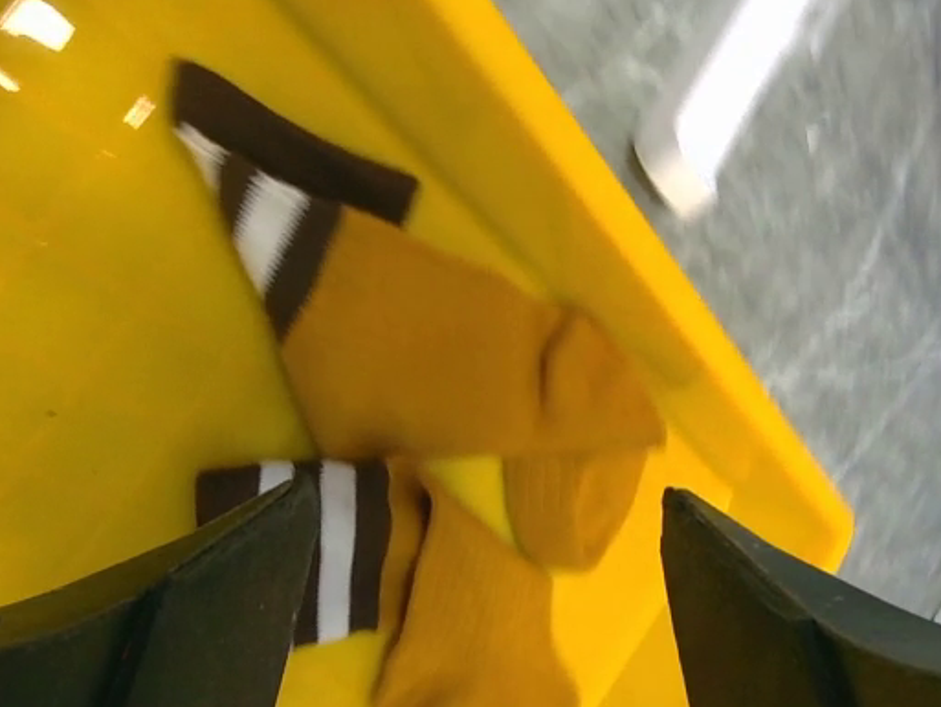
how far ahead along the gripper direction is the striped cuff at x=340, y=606 0.022 metres
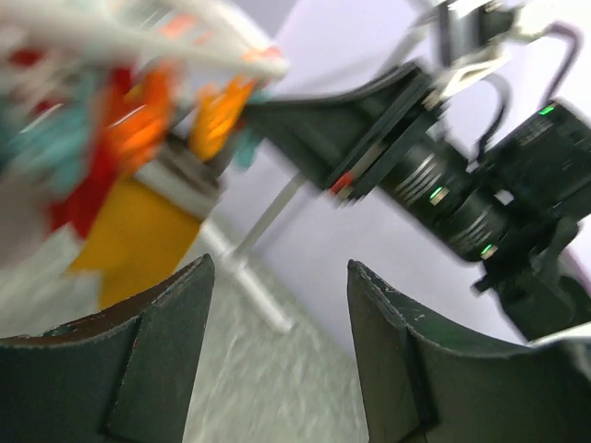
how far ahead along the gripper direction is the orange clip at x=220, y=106 0.114 metres
